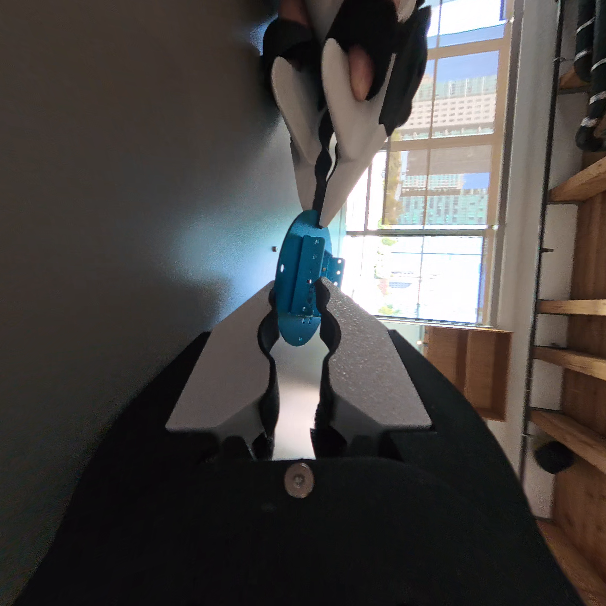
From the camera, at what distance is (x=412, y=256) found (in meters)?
3.519

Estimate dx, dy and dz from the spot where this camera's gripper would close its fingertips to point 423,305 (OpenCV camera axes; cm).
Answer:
(164.8, 4.1, 333.2)

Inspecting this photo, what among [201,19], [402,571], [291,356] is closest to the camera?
[402,571]

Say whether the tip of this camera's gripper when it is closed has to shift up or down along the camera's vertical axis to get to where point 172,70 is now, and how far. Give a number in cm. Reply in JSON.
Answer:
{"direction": "up", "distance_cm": 6.4}

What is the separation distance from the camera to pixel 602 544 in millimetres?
2259

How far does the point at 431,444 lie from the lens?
0.196 feet

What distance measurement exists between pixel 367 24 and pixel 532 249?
3808 millimetres

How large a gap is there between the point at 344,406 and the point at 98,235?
0.255 feet

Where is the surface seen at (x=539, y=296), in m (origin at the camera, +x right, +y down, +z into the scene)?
(2.675, -0.070, 2.879)

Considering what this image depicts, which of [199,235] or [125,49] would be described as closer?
[125,49]

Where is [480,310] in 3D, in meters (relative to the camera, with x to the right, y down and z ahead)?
(2.247, 0.098, 3.224)

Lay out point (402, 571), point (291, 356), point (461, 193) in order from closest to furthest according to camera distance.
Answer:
1. point (402, 571)
2. point (291, 356)
3. point (461, 193)

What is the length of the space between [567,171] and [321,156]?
13.712ft

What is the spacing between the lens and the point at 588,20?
229.1 cm

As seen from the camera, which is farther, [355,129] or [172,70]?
[355,129]

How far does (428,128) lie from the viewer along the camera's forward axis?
3.472 m

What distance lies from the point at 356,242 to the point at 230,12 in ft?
12.355

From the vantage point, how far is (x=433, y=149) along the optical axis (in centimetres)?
345.8

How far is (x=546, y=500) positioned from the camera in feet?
9.320

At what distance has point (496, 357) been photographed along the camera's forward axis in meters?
2.947

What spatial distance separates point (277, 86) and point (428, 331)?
123.08 inches

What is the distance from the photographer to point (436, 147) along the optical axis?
344.8 cm

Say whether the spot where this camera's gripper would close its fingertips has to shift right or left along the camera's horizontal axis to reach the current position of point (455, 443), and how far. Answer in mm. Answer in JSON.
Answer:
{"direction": "right", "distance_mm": 38}

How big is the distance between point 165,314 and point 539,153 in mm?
4252

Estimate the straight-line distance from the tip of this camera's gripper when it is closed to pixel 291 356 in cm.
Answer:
12.6

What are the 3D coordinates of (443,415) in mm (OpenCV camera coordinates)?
(37, 29, 66)
